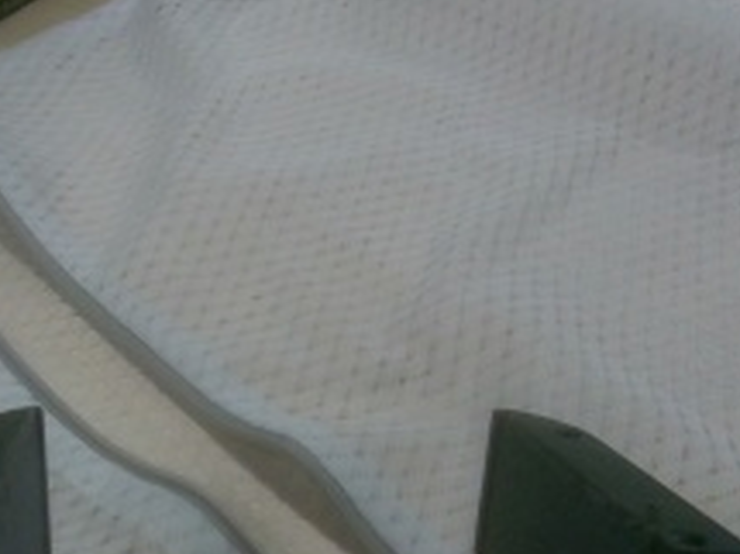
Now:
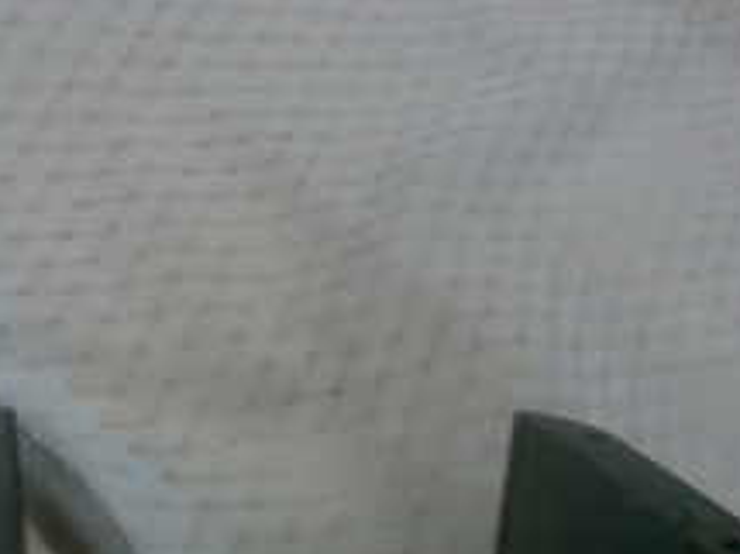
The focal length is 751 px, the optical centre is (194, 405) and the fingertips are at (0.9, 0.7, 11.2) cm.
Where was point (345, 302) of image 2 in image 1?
[423, 321]
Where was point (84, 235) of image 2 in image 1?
[260, 314]
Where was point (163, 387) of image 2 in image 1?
[323, 384]
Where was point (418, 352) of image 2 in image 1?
[474, 342]
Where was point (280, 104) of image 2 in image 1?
[360, 224]
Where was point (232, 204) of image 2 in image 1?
[343, 283]
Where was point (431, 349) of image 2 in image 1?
[482, 338]
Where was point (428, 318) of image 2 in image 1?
[476, 321]
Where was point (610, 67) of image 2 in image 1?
[569, 162]
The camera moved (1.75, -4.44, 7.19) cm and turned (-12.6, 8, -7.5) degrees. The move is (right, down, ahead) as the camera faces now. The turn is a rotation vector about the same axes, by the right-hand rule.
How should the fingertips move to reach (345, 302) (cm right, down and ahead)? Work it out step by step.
Same point in image 1: (423, 321)
Lens distortion: small
Corrected for the turn = (423, 321) rotated by (12.6, -8, 7.5) degrees = (340, 178)
Disparity in y = 178 - 302 = -124 px
Pixels from centre = 178 - 405 = -227 px
Depth = (focal length · move down - pixels from centre · move ahead) / disparity = (751 · (-4.44) - (-227) · 7.19) / (-124) = (-3334.44 - (-1632.13)) / (-124) = -1702.31 / (-124) = 13.7 cm
Right of the camera = (x - centre x) · depth / focal length = (345 - 194) · 13.7 / 751 = 2.8 cm
Down from the camera = (y - centre y) · depth / focal length = (302 - 405) · 13.7 / 751 = -1.9 cm
Offset = (right, down, depth) - fingertips = (2.8, -1.9, 13.7) - (0.9, 0.7, 11.2) = (1.9, -2.6, 2.5) cm
Between the fingers? no
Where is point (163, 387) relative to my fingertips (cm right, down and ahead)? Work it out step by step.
Same point in image 1: (323, 384)
Lens distortion: small
Corrected for the turn = (323, 384) rotated by (12.6, -8, 7.5) degrees = (232, 227)
Disparity in y = 227 - 387 = -160 px
Pixels from centre = 227 - 405 = -178 px
Depth = (focal length · move down - pixels from centre · move ahead) / disparity = (751 · (-4.44) - (-178) · 7.19) / (-160) = (-3334.44 - (-1279.82)) / (-160) = -2054.62 / (-160) = 12.8 cm
Right of the camera = (x - centre x) · depth / focal length = (163 - 194) · 12.8 / 751 = -0.5 cm
Down from the camera = (y - centre y) · depth / focal length = (387 - 405) · 12.8 / 751 = -0.3 cm
Offset = (right, down, depth) - fingertips = (-0.5, -0.3, 12.8) - (0.9, 0.7, 11.2) = (-1.4, -1.0, 1.6) cm
Between the fingers? no
